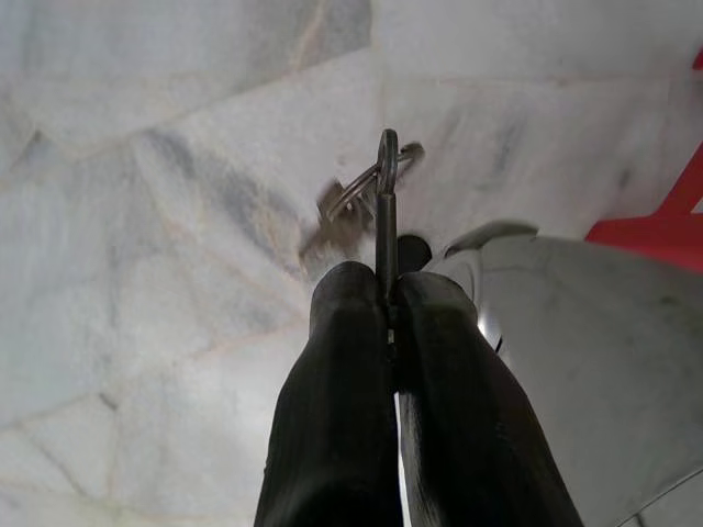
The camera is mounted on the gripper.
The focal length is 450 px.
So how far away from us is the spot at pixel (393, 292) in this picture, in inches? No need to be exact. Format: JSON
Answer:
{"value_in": 4}
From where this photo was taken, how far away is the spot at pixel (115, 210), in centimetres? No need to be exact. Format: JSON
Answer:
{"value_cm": 62}
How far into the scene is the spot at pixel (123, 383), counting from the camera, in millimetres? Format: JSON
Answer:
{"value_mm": 643}
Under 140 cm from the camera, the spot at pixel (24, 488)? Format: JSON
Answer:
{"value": true}
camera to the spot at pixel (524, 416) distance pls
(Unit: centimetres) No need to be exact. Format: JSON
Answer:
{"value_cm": 6}
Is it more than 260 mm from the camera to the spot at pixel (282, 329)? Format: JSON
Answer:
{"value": true}
